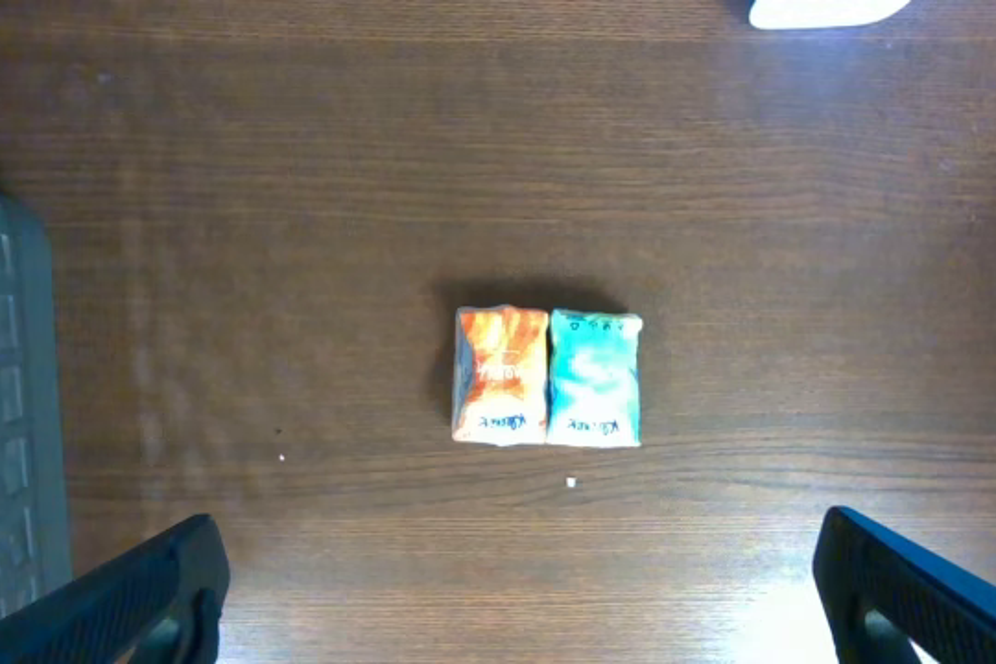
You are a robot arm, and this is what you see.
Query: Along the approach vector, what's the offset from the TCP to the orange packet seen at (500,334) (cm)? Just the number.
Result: 22.3
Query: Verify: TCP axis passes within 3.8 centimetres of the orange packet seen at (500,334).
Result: no
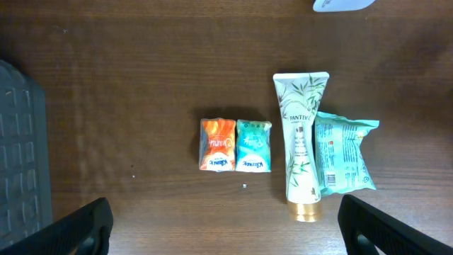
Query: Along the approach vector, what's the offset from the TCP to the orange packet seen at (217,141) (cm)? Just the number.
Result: 21.5
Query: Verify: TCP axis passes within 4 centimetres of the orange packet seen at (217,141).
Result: no
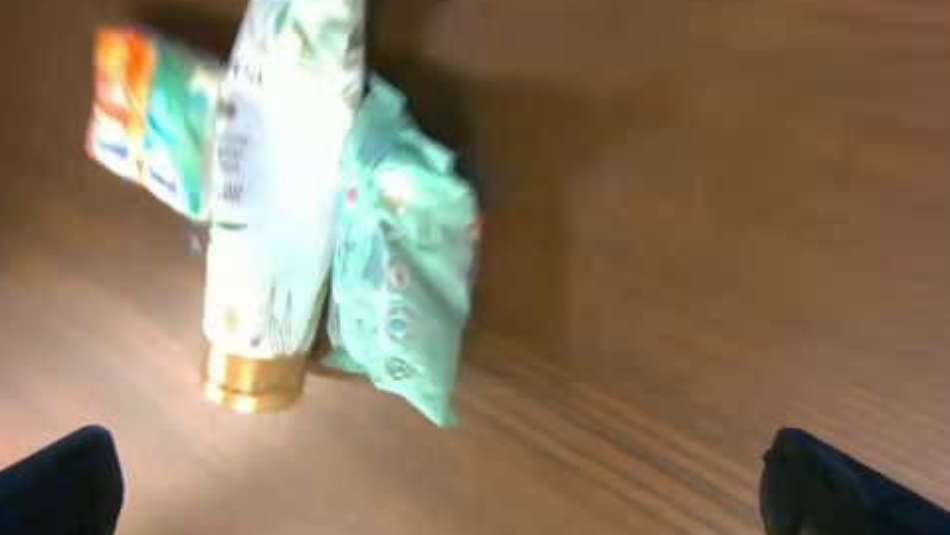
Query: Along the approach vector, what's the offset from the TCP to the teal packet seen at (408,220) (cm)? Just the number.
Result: 13.5
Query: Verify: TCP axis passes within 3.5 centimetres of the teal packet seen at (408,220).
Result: yes
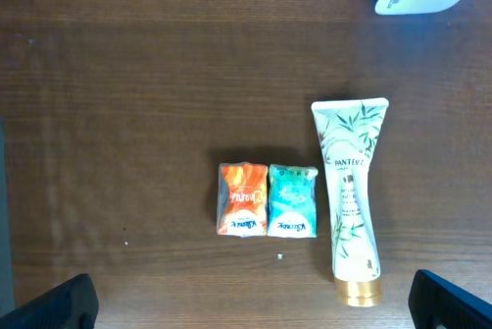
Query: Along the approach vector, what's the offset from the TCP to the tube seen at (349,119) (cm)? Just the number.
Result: 24.6
